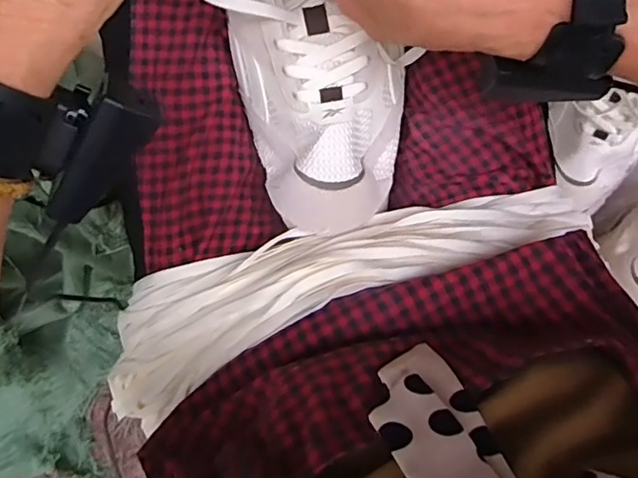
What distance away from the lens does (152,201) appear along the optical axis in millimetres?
406

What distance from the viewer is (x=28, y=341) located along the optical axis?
764 mm

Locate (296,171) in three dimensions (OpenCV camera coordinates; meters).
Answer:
(-0.016, -0.047, 0.380)

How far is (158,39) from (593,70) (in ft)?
0.92

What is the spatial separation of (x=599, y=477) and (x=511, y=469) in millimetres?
31

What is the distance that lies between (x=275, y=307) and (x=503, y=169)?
0.20 m

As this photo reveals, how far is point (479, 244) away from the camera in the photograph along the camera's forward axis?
37.4 cm

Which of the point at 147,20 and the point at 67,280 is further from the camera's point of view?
the point at 67,280

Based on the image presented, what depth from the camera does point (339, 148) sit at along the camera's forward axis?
375 mm

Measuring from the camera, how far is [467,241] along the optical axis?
1.231 feet

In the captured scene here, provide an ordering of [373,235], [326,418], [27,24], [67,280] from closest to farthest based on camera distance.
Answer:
[27,24] < [326,418] < [373,235] < [67,280]

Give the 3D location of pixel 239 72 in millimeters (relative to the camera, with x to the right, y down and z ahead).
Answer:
(-59, -123, 406)

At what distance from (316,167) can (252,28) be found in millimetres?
105

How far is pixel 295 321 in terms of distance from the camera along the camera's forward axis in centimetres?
35.4

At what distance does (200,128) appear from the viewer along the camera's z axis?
39.3 centimetres

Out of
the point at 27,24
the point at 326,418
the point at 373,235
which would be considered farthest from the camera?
the point at 373,235

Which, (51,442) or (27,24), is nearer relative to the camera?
(27,24)

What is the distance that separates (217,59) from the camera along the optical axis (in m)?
0.41

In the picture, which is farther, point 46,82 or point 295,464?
point 295,464

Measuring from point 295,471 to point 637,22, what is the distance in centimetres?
25.6

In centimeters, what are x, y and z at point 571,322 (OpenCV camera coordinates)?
(14.5, 4.8, 31.5)

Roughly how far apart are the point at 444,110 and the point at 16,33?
284mm

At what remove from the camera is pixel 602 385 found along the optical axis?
10.00 inches
